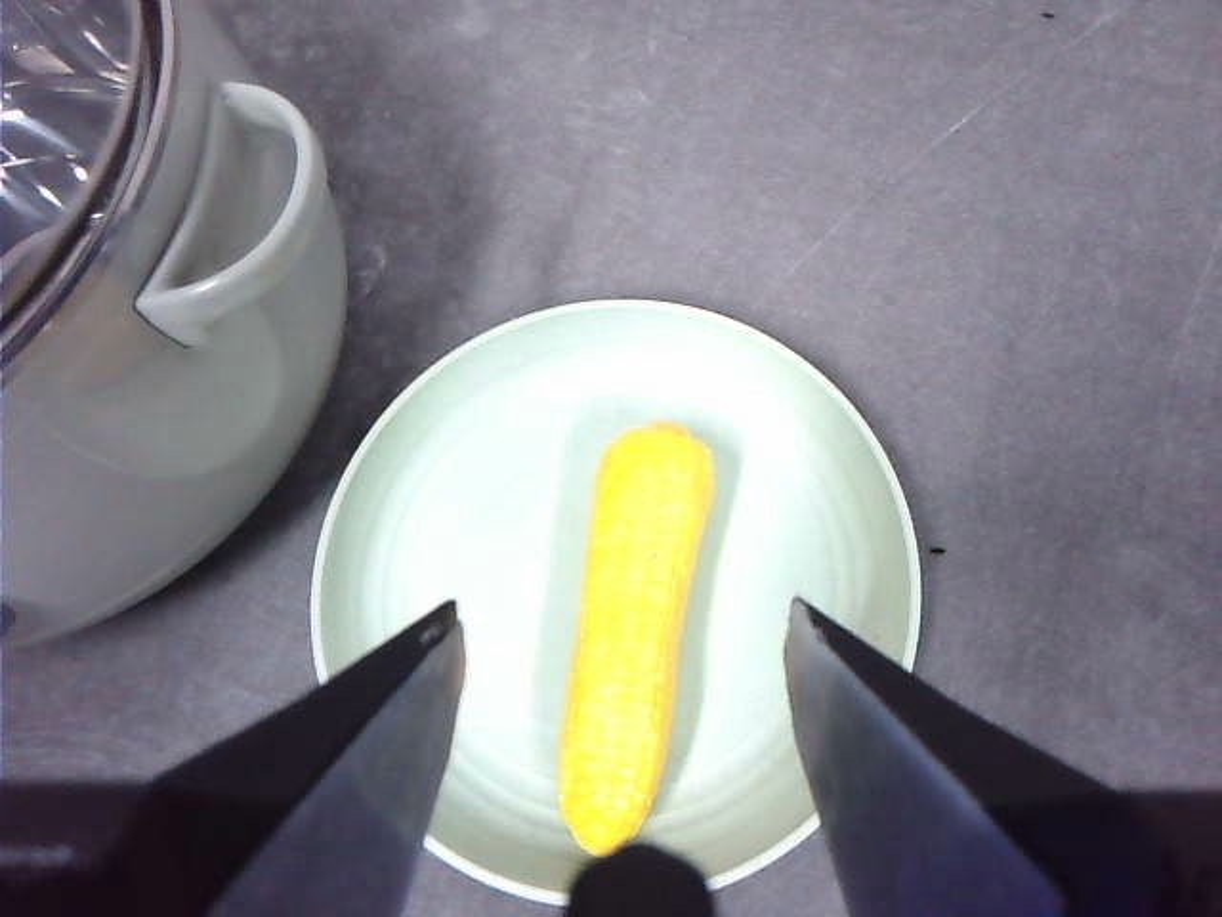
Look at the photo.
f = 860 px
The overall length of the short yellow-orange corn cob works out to 5 inches.
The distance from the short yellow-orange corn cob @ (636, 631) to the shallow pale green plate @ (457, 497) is 4 inches.
